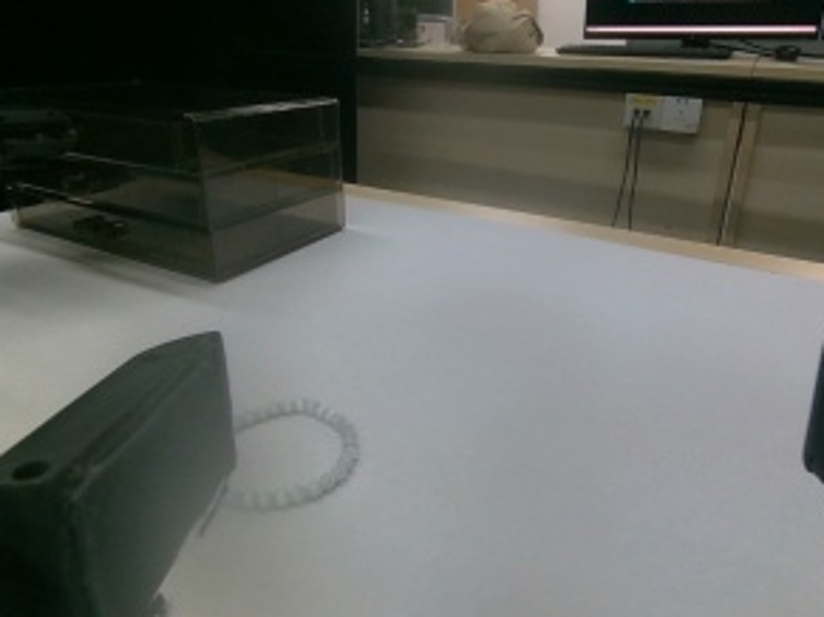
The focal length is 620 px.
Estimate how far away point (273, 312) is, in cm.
35.7
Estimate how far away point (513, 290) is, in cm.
38.9
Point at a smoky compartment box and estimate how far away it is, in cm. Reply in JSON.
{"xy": [191, 185], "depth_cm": 37.0}
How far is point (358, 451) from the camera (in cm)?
24.4
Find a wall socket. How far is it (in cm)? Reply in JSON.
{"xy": [669, 114], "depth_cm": 139.1}
